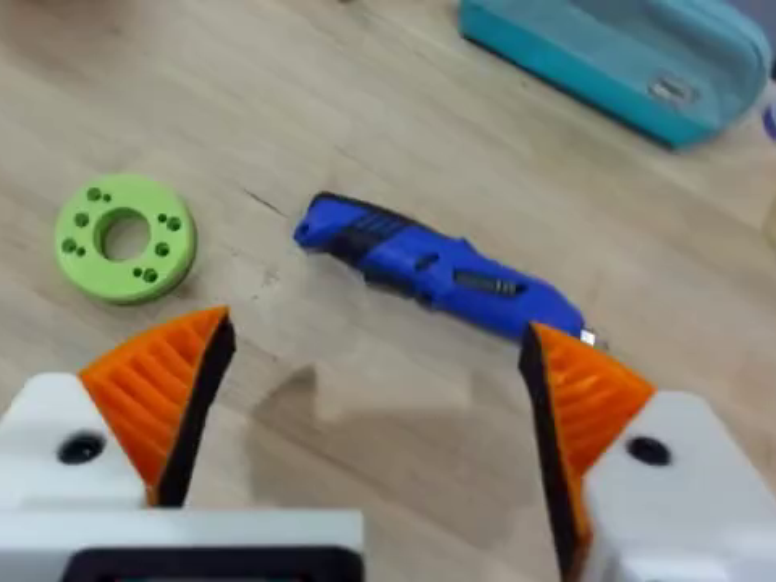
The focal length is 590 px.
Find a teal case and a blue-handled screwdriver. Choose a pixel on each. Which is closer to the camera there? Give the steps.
Teal case: at (624, 59), depth: about 43.7 cm
Blue-handled screwdriver: at (437, 270), depth: about 38.8 cm
Depths: 38.8 < 43.7
Closer: blue-handled screwdriver
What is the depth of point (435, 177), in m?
0.45
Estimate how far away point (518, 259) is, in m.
0.44
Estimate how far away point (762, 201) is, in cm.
46.7
